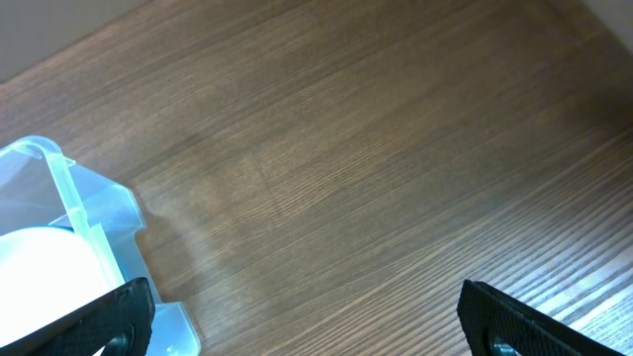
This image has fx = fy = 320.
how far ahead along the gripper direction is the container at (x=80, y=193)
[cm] 18.8 centimetres
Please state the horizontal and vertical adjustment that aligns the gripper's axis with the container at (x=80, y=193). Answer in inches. left by 8.5 inches; down by 2.6 inches
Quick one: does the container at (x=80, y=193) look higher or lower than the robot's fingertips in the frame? higher
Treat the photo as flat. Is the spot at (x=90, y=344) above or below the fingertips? below
